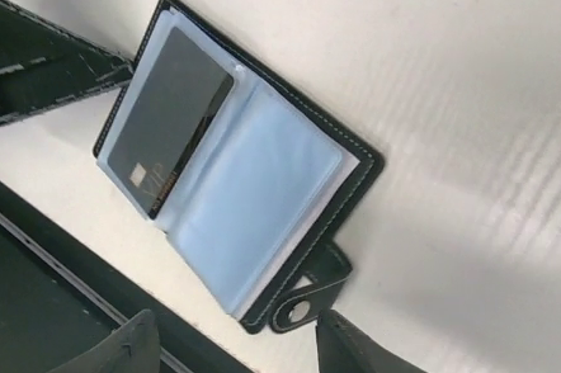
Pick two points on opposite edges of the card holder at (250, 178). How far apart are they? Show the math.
Real size ≈ 9.9 cm
Opposite edges: (174, 246), (294, 89)
Apparent size = √((294 - 174)² + (246 - 89)²) = 198 px
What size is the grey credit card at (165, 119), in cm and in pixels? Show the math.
Real size ≈ 8.4 cm
Opposite edges: (125, 187), (204, 54)
Apparent size = √((204 - 125)² + (187 - 54)²) = 155 px
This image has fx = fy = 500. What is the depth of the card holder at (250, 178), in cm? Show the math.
Distance = focal length · real size / apparent size = 500 · 9.9 / 198 = 25.0 cm
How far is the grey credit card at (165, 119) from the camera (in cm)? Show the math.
Distance = focal length · real size / apparent size = 500 · 8.4 / 155 = 27.1 cm
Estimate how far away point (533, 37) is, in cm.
16.7
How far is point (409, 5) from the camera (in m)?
0.191
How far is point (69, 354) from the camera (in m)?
0.340
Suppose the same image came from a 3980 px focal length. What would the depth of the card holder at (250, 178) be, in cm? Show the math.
Distance = focal length · real size / apparent size = 3980 · 9.9 / 198 = 199.0 cm
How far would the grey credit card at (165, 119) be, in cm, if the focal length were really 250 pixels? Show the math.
Distance = focal length · real size / apparent size = 250 · 8.4 / 155 = 13.5 cm
